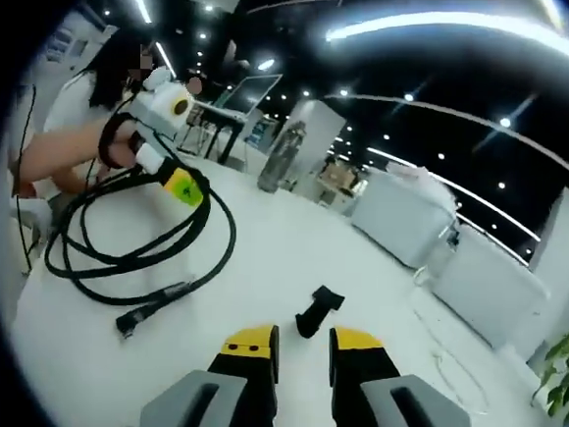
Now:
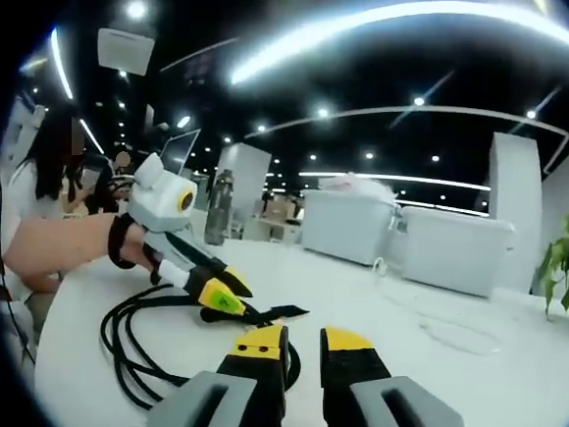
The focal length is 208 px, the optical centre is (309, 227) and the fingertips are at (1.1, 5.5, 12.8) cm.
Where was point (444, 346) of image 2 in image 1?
[444, 385]
